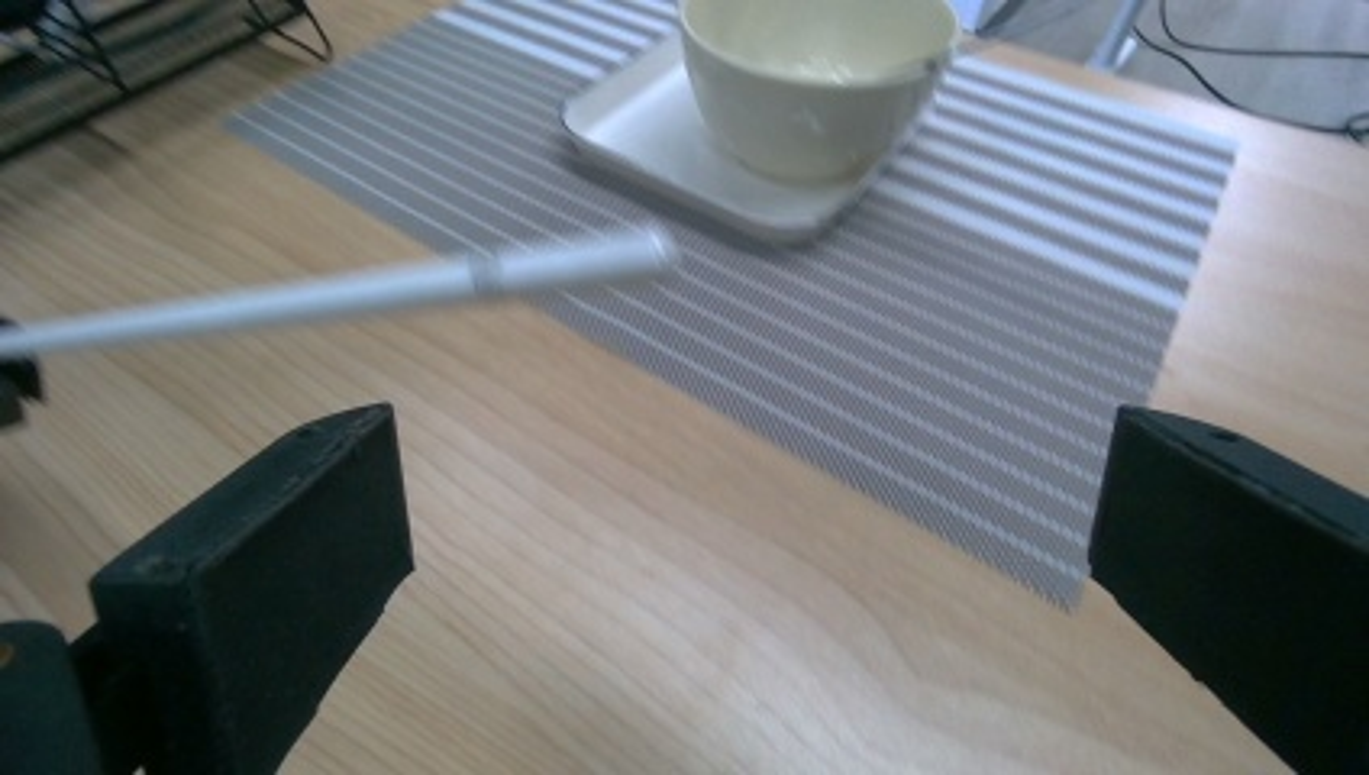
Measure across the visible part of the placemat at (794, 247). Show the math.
Physical span ≈ 44.4 cm
Edge pixels: (314, 78), (1154, 375)
Apparent span = sqrt((1154 - 314)^2 + (375 - 78)^2) = 891 px
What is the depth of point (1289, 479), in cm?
6.4
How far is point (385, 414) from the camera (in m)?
0.080
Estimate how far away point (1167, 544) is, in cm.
7.4
